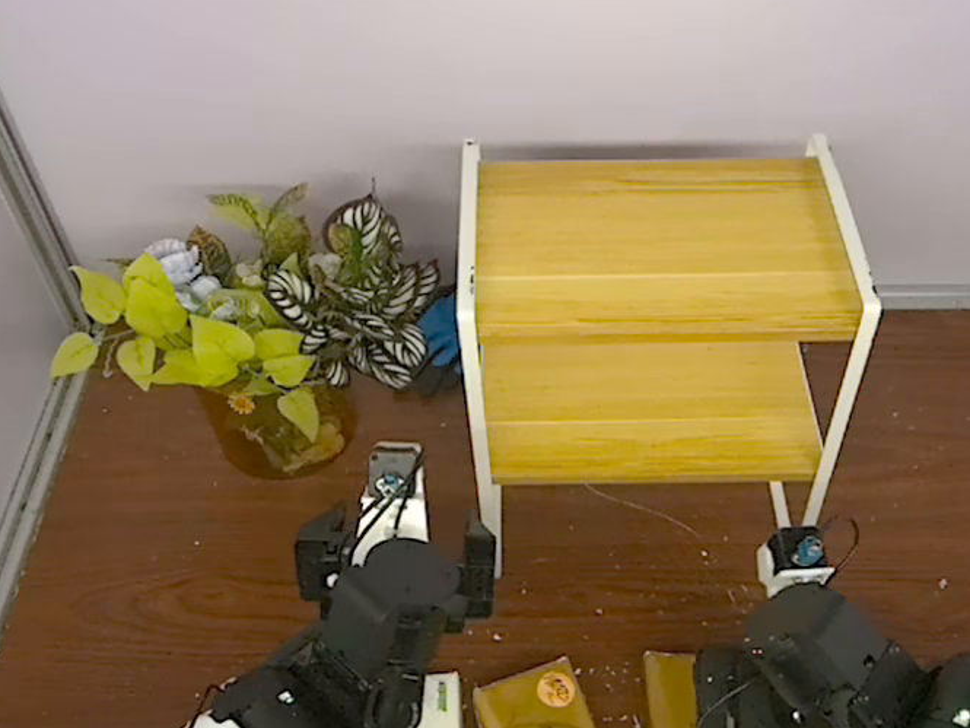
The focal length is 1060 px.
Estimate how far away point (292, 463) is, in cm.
107.6
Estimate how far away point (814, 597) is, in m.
0.592
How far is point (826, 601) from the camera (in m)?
0.591
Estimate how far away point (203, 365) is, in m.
0.899
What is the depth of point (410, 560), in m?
0.627
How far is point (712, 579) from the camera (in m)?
1.003
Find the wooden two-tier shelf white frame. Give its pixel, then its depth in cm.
(645, 324), 76.4 cm
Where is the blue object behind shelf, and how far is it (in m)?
(444, 347), 1.154 m
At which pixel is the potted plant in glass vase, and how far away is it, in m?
(277, 310), 0.850 m
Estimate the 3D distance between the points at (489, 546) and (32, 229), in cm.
71.3
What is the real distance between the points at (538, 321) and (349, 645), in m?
0.274
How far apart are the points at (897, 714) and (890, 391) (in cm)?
62.3
